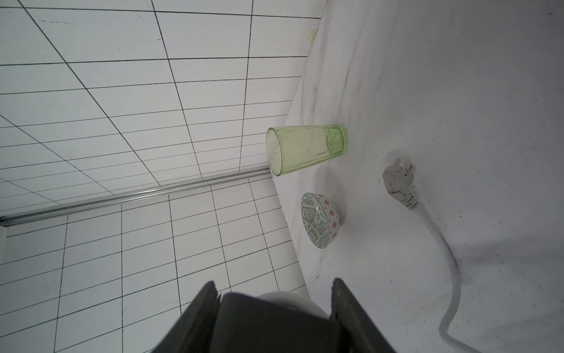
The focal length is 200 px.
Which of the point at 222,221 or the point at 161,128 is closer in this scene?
the point at 161,128

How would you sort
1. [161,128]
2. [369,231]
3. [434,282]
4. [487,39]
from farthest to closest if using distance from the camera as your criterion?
[161,128]
[369,231]
[434,282]
[487,39]

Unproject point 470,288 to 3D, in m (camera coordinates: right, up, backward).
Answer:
(0.221, -0.118, -0.222)

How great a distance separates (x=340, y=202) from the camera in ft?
1.420

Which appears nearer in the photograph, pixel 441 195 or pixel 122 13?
pixel 441 195

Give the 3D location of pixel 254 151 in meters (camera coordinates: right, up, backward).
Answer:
(-0.080, 0.088, -0.767)

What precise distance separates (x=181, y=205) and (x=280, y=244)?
1.386 feet

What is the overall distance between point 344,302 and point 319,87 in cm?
42.4

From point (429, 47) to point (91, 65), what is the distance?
0.520m

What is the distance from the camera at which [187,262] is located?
71.2 centimetres

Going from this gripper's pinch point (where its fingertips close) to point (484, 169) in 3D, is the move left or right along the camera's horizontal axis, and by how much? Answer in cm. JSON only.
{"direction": "right", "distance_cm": 20.5}

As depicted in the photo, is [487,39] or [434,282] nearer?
[487,39]

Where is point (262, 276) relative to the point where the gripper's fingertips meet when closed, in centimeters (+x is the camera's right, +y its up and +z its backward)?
(-4.6, -29.8, -64.1)

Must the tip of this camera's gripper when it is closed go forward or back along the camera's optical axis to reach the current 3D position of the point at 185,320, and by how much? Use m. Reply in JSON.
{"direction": "back", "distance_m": 0.027}

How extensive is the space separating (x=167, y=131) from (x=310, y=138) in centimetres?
41.6

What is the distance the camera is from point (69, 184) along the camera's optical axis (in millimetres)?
609

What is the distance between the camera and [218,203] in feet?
2.687

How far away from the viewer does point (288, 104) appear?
591 mm

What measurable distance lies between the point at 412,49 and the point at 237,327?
31.0 centimetres

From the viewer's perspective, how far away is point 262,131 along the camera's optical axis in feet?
2.188

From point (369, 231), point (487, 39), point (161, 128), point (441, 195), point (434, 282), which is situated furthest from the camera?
point (161, 128)

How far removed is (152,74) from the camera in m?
0.399

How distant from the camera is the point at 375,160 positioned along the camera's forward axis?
320 millimetres

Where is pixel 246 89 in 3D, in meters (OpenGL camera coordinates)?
(-0.073, 0.205, -0.501)

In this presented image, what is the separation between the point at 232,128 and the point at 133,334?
66.5 centimetres

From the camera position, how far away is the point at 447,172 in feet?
0.733

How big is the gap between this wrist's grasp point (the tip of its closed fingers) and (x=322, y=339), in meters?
0.029
